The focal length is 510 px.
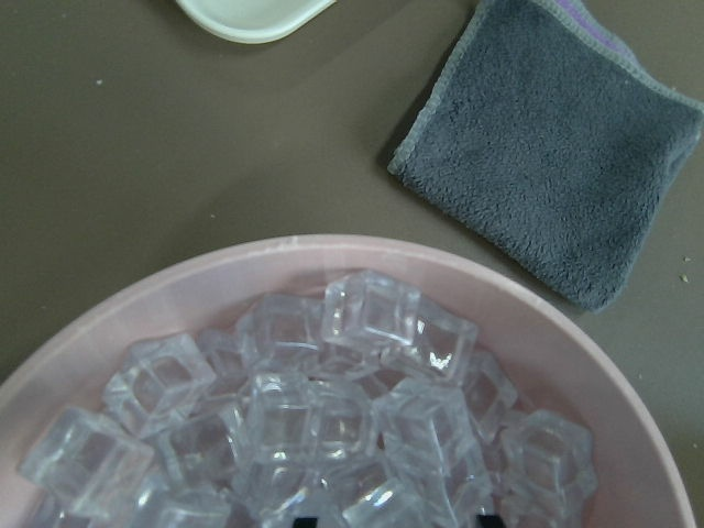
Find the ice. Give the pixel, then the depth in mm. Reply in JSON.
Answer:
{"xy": [331, 418], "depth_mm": 157}

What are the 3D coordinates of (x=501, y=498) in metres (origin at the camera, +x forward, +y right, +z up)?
(0.165, 0.048, -0.077)

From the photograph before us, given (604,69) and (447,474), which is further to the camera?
(604,69)

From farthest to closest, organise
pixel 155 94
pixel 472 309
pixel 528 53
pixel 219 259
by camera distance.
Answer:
pixel 528 53
pixel 155 94
pixel 472 309
pixel 219 259

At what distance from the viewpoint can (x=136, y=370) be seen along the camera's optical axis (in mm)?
149

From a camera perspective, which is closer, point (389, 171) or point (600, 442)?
point (600, 442)

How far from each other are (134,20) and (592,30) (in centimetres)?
21.7

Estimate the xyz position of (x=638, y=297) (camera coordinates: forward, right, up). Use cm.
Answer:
(25.1, 14.1, -1.7)

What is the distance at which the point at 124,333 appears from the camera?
0.135m

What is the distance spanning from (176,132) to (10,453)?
5.56 inches

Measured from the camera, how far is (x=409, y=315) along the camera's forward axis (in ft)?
0.504

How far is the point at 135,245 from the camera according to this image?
215 mm

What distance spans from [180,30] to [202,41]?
11mm

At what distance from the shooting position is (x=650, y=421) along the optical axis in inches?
5.42

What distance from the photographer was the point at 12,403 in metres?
0.115

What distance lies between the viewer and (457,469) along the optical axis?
0.513 feet

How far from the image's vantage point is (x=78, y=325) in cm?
11.8
